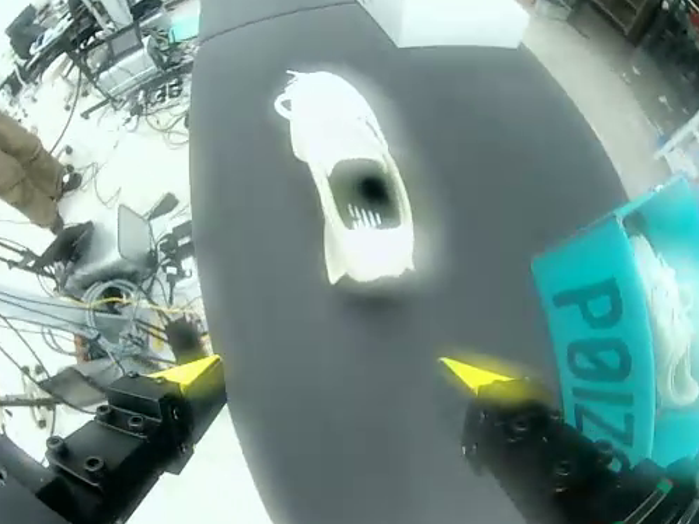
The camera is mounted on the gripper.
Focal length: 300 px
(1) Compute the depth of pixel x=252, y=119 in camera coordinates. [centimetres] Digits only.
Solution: 37.5
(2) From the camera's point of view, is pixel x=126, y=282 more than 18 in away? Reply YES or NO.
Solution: YES
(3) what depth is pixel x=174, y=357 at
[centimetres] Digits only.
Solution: 88.6
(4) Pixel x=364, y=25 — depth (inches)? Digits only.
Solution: 17.1
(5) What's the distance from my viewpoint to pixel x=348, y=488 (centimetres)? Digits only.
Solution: 26.1
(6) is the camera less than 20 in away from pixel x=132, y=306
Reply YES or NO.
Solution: NO
